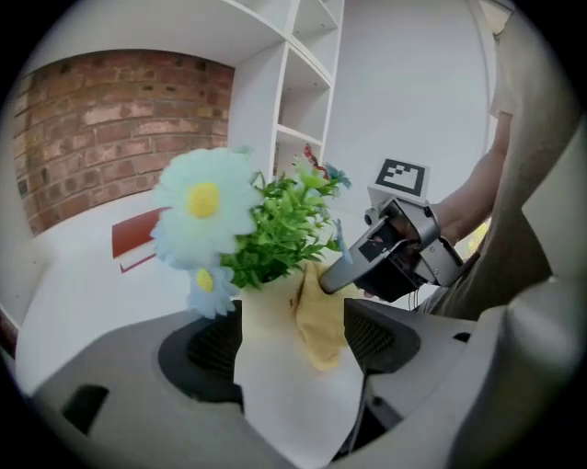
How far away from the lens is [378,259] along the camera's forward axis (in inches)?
4.90

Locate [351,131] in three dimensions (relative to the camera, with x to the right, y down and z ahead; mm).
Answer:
(353, -629, 691)

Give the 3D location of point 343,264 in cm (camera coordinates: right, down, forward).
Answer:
(5.4, 3.2, 14.3)

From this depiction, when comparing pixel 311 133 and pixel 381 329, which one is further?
pixel 311 133

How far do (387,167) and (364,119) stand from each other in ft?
2.707

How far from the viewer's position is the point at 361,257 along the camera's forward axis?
0.134 m

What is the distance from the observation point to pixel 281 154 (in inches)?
24.34

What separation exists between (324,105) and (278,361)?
0.719 meters

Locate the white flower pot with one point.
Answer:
[276,385]

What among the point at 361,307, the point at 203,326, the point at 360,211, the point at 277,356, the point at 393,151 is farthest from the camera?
the point at 360,211

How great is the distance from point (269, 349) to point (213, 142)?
648mm

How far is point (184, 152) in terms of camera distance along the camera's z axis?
374 mm

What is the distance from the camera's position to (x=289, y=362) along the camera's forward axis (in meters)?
0.116

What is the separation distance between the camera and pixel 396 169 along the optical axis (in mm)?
134

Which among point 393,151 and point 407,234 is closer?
point 407,234

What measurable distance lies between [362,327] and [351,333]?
0.018 m

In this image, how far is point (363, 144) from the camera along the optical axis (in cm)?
68.8

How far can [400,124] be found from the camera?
528 millimetres
